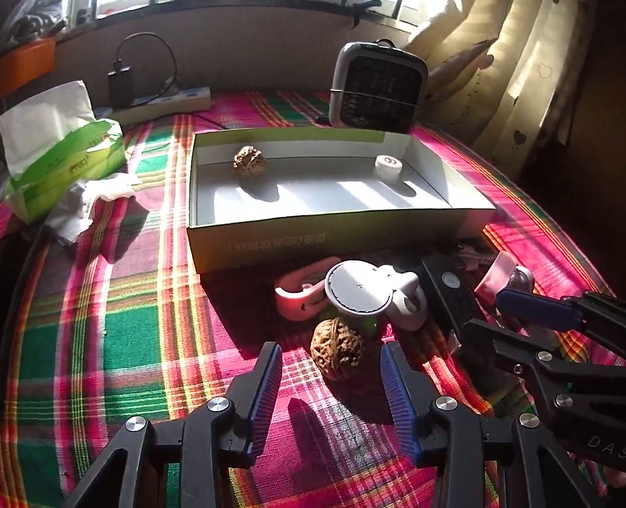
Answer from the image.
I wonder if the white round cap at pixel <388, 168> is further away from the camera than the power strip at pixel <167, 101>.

No

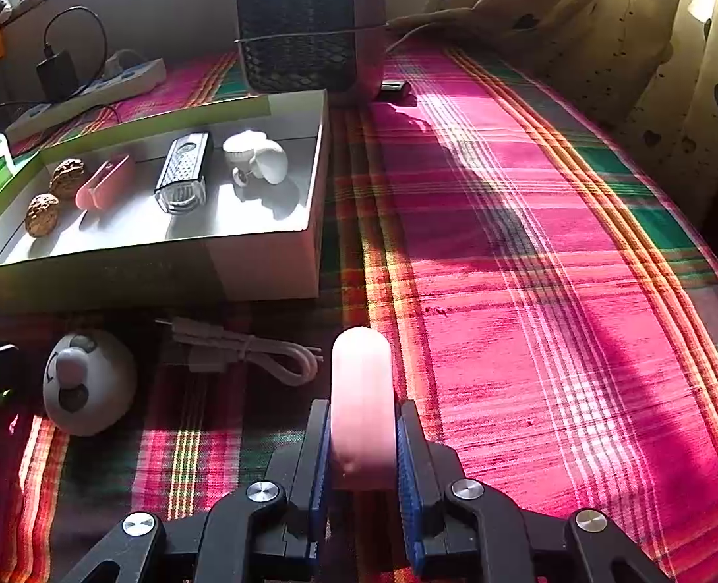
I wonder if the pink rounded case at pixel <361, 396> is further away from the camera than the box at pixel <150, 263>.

No

